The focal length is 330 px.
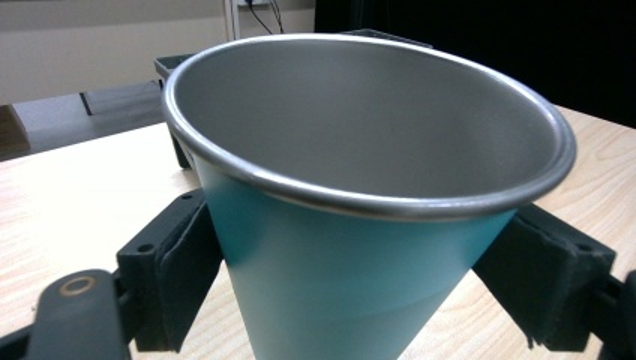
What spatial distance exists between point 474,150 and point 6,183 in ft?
1.228

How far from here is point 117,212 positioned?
0.854 feet

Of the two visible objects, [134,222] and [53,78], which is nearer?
[134,222]

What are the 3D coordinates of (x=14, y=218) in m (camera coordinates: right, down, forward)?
(-0.235, 0.029, 0.250)

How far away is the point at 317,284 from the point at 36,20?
1542 mm

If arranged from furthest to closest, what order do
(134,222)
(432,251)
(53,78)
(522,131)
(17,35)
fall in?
(53,78) > (17,35) > (134,222) > (522,131) > (432,251)

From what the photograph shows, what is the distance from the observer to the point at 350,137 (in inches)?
4.57

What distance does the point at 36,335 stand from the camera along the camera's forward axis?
5.0 cm

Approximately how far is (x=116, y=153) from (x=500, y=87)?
1.165 feet

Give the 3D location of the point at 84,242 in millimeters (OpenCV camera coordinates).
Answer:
(-169, 45, 234)

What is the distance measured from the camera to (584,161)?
350mm

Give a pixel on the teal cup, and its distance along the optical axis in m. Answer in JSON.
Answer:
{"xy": [330, 285], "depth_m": 0.057}

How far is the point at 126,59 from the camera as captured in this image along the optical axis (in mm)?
1325

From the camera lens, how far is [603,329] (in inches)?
2.45

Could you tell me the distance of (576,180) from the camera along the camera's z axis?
0.320m

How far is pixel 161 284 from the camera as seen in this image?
0.214ft

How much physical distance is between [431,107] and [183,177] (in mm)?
260

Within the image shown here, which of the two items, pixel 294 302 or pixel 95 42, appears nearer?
pixel 294 302
